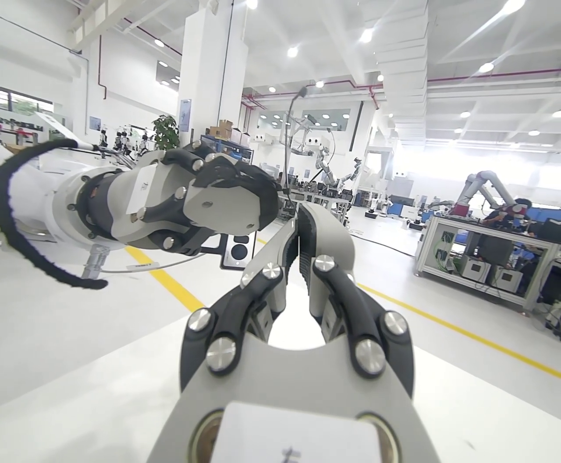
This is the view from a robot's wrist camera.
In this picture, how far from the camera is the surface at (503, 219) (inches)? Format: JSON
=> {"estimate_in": 111.7}
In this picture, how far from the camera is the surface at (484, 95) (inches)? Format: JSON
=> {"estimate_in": 190.8}
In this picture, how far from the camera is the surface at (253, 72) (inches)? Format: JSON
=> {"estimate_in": 240.0}
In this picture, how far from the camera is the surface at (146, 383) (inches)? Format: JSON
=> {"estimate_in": 11.4}
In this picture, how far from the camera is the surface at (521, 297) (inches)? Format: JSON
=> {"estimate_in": 91.0}
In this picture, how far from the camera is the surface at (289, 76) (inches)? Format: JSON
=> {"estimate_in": 234.3}
